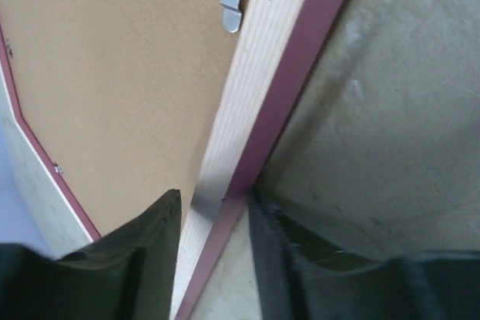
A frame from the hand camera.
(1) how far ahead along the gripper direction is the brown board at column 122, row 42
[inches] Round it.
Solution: 3 in.
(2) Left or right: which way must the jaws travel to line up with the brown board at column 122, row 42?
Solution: Left.
